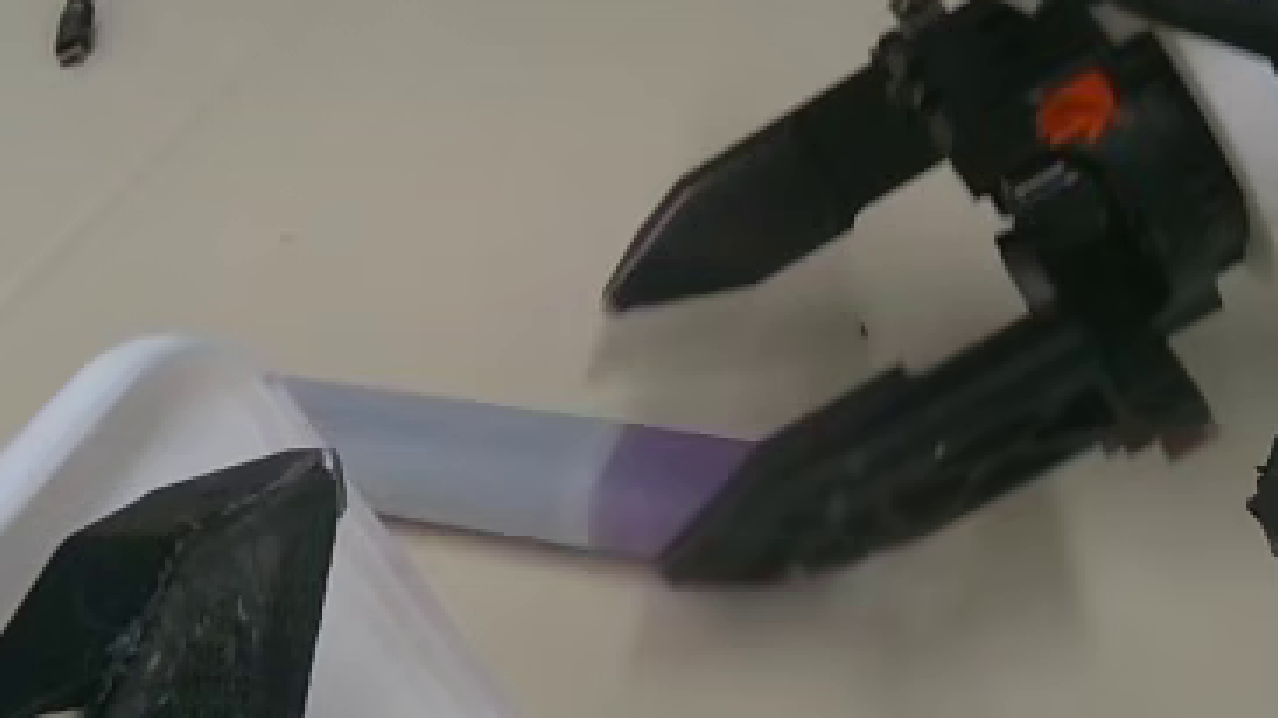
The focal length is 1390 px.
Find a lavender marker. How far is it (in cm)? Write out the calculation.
Pixel: (603, 488)
Edge pixels: (499, 535), (517, 410)
Span in pixels = √((517 − 499)² + (535 − 410)²) = 126 px
True span ≈ 2.4 cm
Depth = focal length × true span / span in pixels = 1390 × 2.4 / 126 = 26.5 cm
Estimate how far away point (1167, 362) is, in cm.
20.1
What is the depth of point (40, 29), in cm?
41.5
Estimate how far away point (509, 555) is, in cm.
24.5
